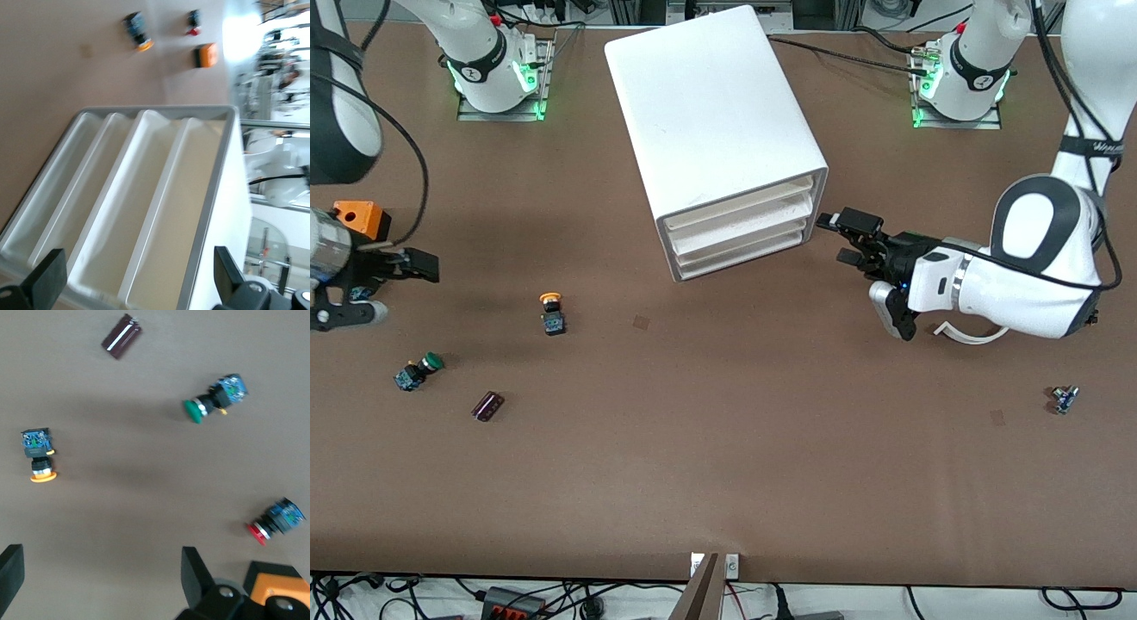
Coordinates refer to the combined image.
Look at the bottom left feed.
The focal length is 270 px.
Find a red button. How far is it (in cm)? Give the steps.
Location: (273, 520)
Endpoints: (255, 537), (297, 506)
Apparent size = sqrt((297 - 255)**2 + (537 - 506)**2) = 52 px
Real size ~ 7.9 cm
Depth = focal length * real size / apparent size = 270 * 7.9 / 52 = 41.0 cm
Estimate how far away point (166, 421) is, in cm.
39.9
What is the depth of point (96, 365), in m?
0.380
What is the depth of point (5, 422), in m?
0.412
